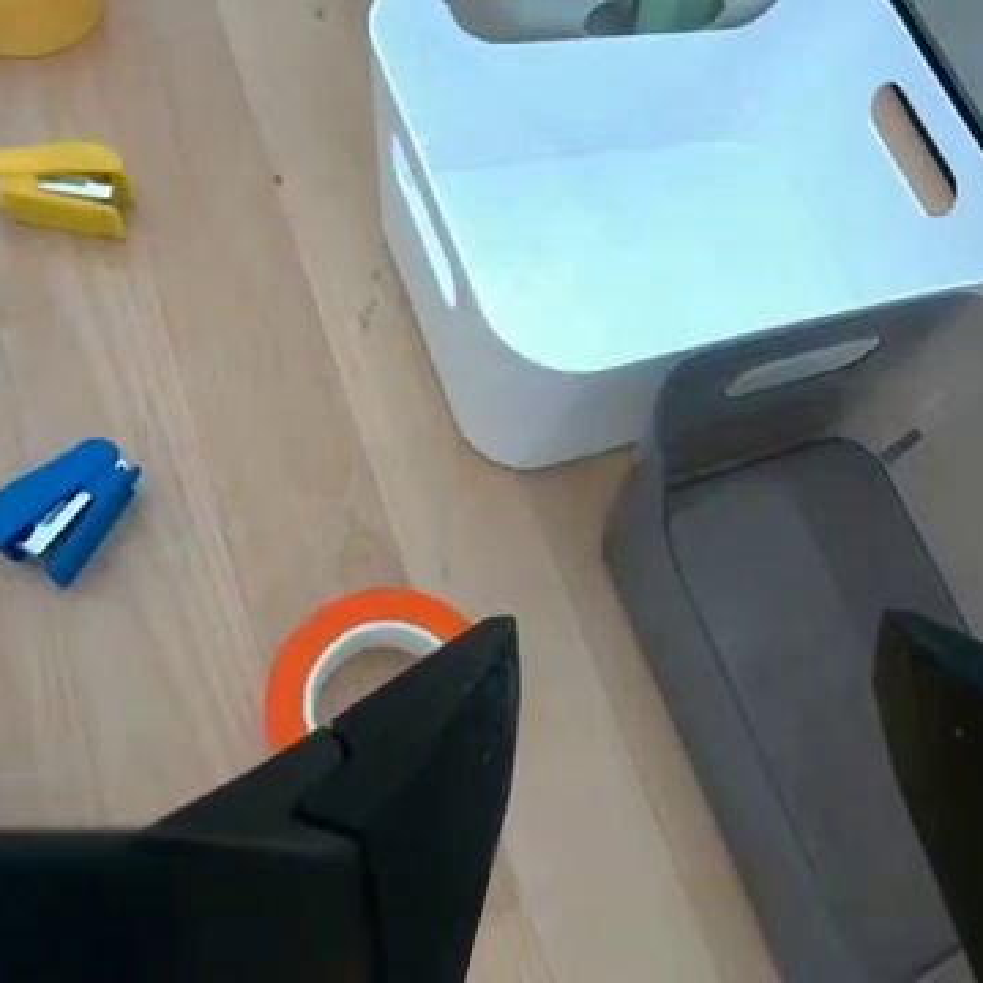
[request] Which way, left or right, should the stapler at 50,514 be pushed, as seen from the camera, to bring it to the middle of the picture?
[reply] Right
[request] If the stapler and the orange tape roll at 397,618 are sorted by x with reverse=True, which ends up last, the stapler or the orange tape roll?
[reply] The stapler
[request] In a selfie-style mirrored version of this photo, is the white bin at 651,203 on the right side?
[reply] No
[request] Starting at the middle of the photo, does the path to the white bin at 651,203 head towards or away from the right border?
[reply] Towards
